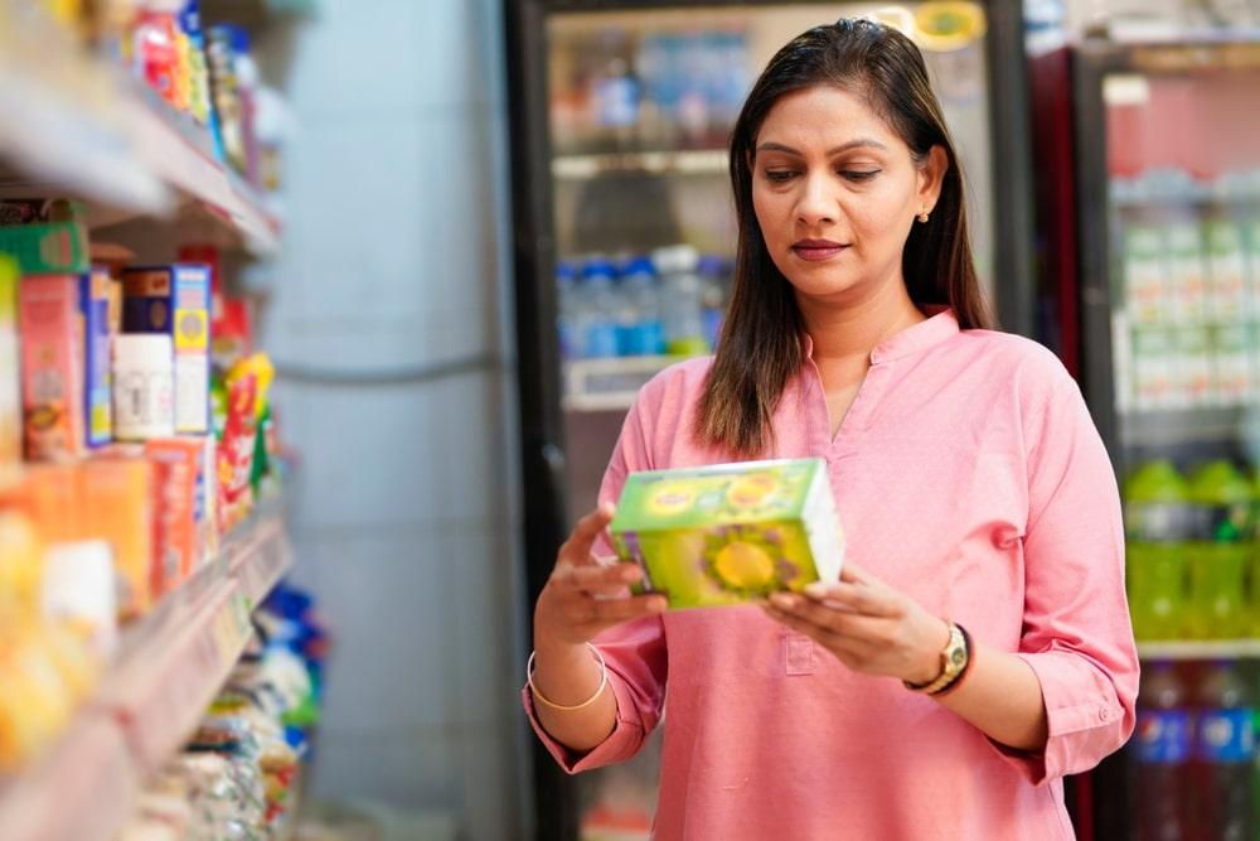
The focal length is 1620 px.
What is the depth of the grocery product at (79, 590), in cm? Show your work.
Opposite edges: (101, 540), (101, 657)
Actual span ≈ 8.9 cm
Apparent span = 657 − 540 = 117 px
Distance = focal length × actual span / apparent span = 1620 × 8.9 / 117 = 123.2 cm
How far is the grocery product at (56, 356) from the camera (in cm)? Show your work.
Opposite edges: (51, 273), (53, 461)
Actual span ≈ 17.2 cm
Apparent span = √((53 − 51)² + (461 − 273)²) = 188 px
Distance = focal length × actual span / apparent span = 1620 × 17.2 / 188 = 148.2 cm
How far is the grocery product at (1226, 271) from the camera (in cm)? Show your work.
Opposite edges: (1225, 219), (1229, 321)
Actual span ≈ 23.6 cm
Apparent span = √((1229 − 1225)² + (321 − 219)²) = 102 px
Distance = focal length × actual span / apparent span = 1620 × 23.6 / 102 = 374.8 cm
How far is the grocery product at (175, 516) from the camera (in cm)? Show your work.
Opposite edges: (169, 438), (179, 584)
Actual span ≈ 15.0 cm
Apparent span = √((179 − 169)² + (584 − 438)²) = 146 px
Distance = focal length × actual span / apparent span = 1620 × 15.0 / 146 = 166.4 cm
